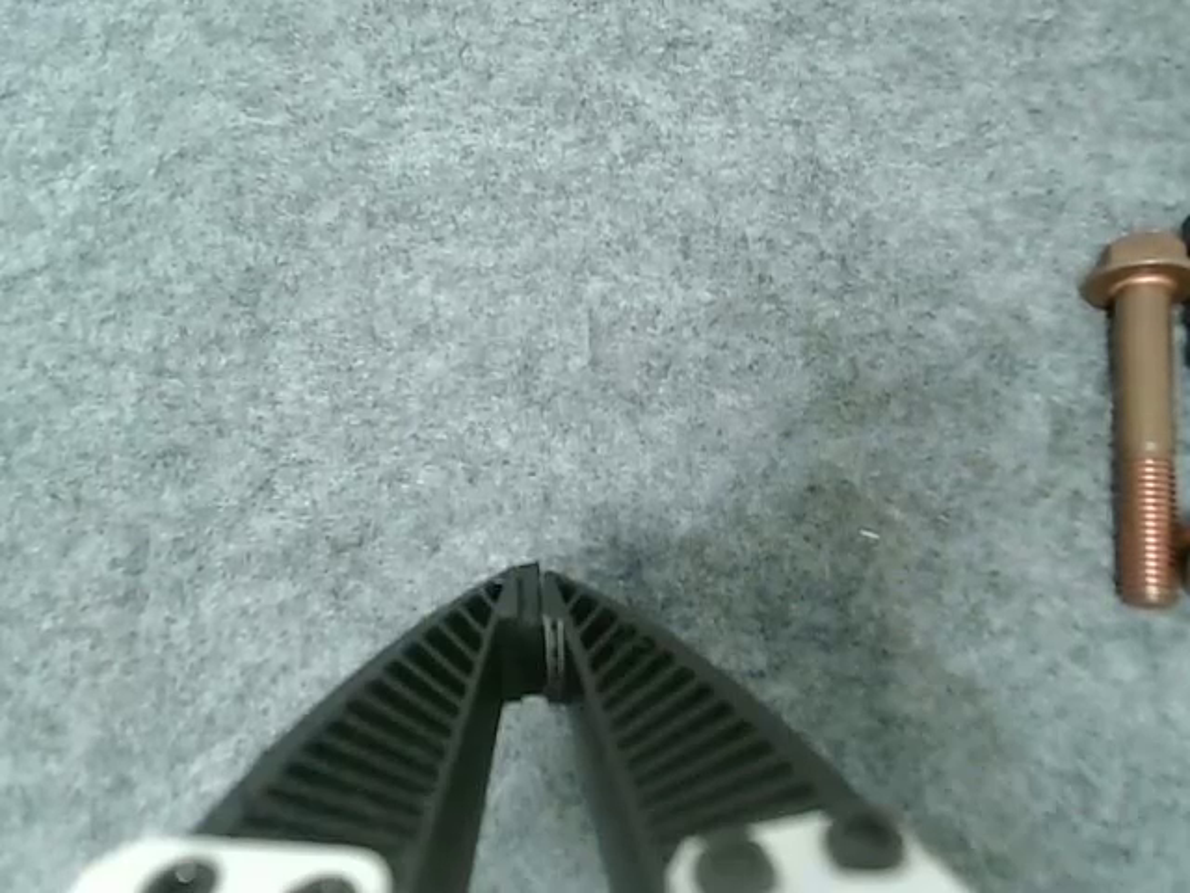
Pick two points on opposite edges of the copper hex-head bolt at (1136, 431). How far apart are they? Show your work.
True size ~ 7.6 cm
Edge pixels: (1136, 235), (1136, 605)
Size in the image = 605 - 235 = 370 px
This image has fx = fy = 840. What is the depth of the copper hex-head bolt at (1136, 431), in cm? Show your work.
Depth = focal length * true size / size in the image = 840 * 7.6 / 370 = 17.3 cm
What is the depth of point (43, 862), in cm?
15.2
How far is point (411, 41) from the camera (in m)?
0.222
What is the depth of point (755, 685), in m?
0.158
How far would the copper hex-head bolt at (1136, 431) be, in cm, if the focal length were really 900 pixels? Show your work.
Depth = focal length * true size / size in the image = 900 * 7.6 / 370 = 18.5 cm
